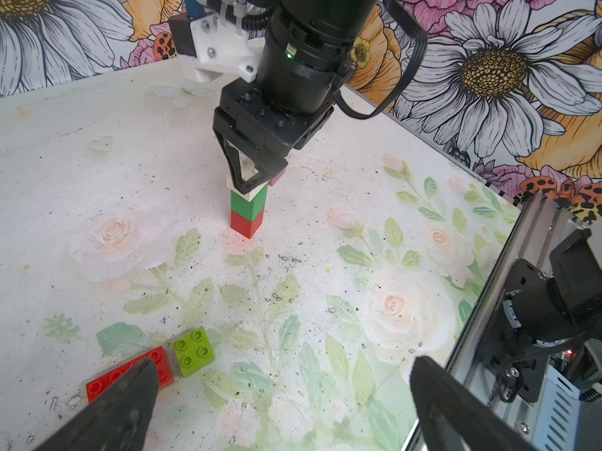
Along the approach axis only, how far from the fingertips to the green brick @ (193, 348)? Approx. 11.2cm.
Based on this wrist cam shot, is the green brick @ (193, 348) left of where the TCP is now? Yes.
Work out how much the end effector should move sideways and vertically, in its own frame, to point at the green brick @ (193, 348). Left by 9.0cm / down by 12.4cm.
